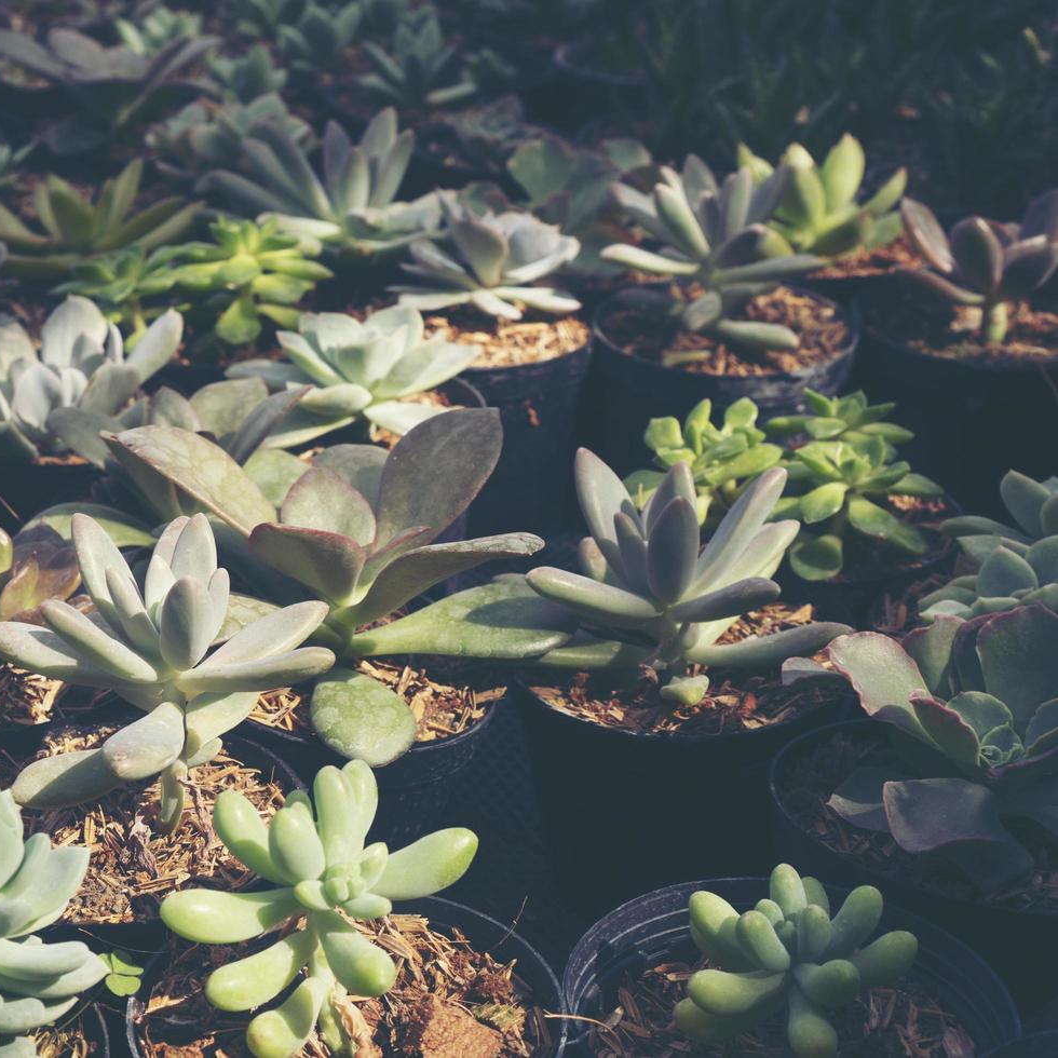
i need the depth for the echeveria rosette at column 363, row 555

The echeveria rosette at column 363, row 555 sits about 627 mm away.

Do you know how wide the echeveria rosette at column 363, row 555 is?

About 137 mm.

Where along the depth axis is the plastic nursery pot at column 652, row 800, counting from the camera?

Looks like 650 mm.

